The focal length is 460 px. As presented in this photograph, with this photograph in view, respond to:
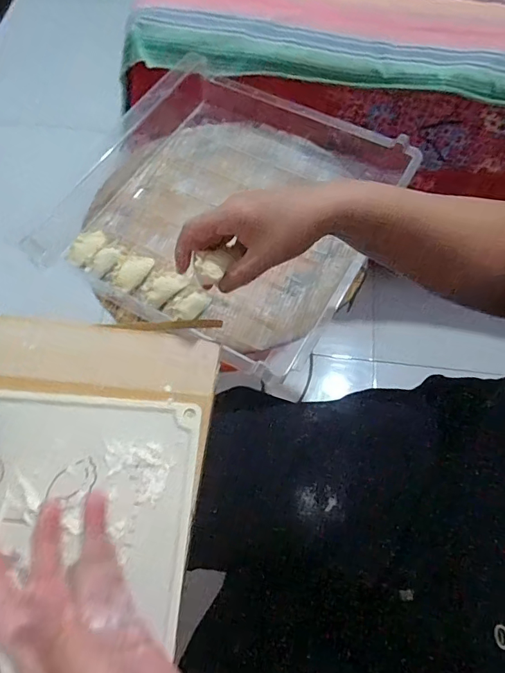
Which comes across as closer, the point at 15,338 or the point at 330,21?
the point at 15,338

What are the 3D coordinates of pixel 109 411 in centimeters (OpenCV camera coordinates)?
(-11.8, 6.2, 38.3)

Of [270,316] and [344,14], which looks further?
[344,14]

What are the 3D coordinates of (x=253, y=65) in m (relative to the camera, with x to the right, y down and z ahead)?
(0.001, -0.404, 0.687)

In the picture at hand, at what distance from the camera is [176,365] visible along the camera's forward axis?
40.5 centimetres

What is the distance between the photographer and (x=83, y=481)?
359 mm

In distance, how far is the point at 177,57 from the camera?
691 mm

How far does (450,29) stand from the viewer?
69.0cm

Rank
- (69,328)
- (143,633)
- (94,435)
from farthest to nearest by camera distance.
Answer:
1. (69,328)
2. (94,435)
3. (143,633)

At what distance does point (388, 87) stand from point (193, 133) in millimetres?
294

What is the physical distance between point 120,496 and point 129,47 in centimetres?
65.4

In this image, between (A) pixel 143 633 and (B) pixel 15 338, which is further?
(B) pixel 15 338

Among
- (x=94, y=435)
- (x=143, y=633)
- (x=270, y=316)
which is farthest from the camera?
(x=270, y=316)

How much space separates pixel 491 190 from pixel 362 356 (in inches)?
15.30

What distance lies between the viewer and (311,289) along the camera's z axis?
1.788 ft

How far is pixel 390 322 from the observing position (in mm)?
990

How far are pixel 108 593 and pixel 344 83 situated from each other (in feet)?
2.29

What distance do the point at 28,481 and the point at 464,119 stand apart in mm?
744

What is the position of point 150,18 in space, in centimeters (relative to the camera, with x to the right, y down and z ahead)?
(-15.1, -47.0, 68.2)

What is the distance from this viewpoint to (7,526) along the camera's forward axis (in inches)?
13.50

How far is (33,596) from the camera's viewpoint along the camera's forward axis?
0.796 ft

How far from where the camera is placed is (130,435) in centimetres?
37.5

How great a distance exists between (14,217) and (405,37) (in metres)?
1.24
